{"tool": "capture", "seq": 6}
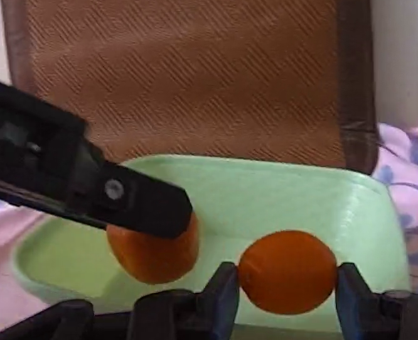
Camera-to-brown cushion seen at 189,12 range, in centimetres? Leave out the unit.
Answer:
43
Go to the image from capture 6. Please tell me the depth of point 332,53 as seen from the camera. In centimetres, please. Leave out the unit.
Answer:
41
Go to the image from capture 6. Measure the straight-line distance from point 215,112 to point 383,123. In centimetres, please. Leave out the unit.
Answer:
17
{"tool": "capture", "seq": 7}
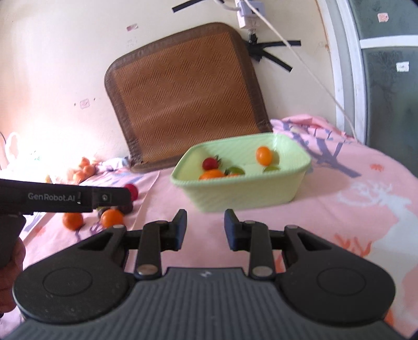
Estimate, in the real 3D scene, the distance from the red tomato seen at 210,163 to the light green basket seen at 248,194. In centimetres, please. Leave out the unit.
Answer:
13
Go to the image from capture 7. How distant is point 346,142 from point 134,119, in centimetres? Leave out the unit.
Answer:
53
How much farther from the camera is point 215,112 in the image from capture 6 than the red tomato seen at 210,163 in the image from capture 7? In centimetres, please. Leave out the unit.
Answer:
12
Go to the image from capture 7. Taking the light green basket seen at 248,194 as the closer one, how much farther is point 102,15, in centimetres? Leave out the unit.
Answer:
16
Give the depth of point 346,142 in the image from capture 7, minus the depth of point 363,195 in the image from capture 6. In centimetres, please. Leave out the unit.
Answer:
6
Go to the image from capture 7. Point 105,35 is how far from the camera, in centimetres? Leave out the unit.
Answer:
40
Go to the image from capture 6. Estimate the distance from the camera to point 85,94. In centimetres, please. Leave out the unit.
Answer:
47
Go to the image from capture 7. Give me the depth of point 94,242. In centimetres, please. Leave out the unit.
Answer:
7
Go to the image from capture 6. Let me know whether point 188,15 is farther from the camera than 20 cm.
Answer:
yes
